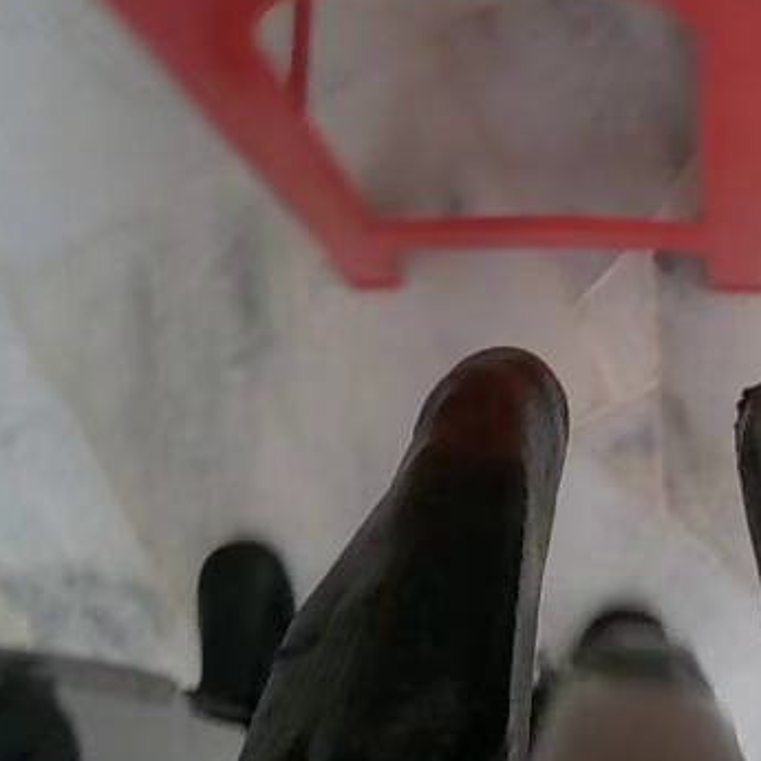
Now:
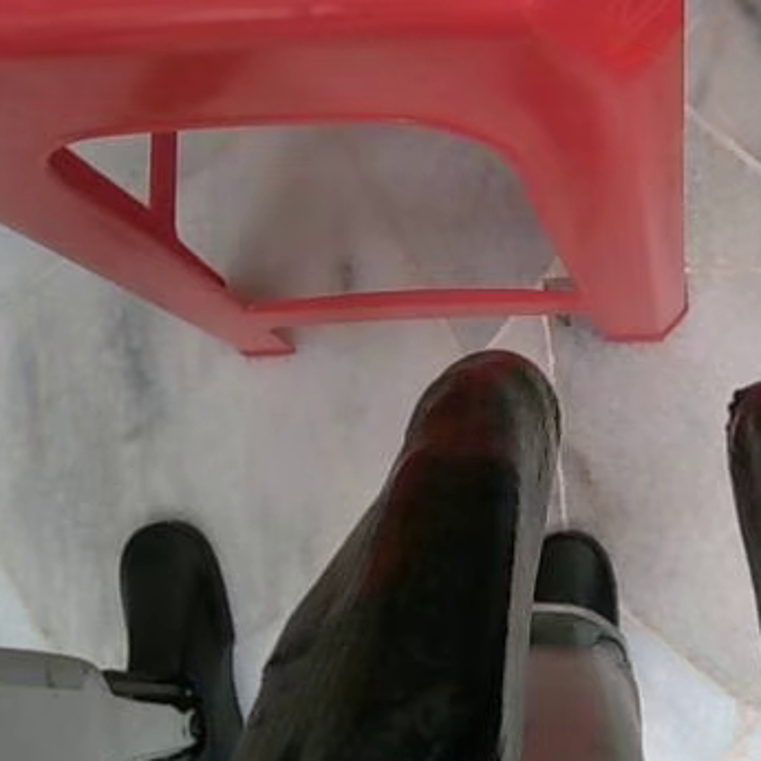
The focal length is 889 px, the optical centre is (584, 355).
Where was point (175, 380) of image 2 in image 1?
[282, 308]
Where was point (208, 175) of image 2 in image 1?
[325, 110]
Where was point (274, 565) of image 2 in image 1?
[370, 494]
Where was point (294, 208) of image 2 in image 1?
[407, 146]
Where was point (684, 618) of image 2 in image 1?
out of view
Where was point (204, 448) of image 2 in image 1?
[307, 376]
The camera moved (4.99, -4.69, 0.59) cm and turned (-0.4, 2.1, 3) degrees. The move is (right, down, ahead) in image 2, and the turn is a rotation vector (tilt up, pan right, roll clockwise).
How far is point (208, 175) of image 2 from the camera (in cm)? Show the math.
Same point in image 1: (325, 110)
Lens distortion: small
Corrected for the turn = (325, 110) rotated by (0.4, -2.1, -3) degrees = (276, 115)
Shift in x = 276 - 208 = 68 px
Pixels from centre = 276 - 584 = -308 px
Depth = (focal length · move right - pixels from centre · move ahead) / shift = (889 · 4.99 - (-308) · 0.59) / 68 = (4436.11 - (-181.72)) / 68 = 4617.83 / 68 = 67.9 cm
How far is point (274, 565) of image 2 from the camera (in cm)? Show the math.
Same point in image 1: (370, 494)
Lens distortion: small
Corrected for the turn = (370, 494) rotated by (0.4, -2.1, -3) degrees = (343, 501)
Shift in x = 343 - 274 = 69 px
Pixels from centre = 343 - 584 = -241 px
Depth = (focal length · move right - pixels from centre · move ahead) / shift = (889 · 4.99 - (-241) · 0.59) / 69 = (4436.11 - (-142.19)) / 69 = 4578.3 / 69 = 66.4 cm
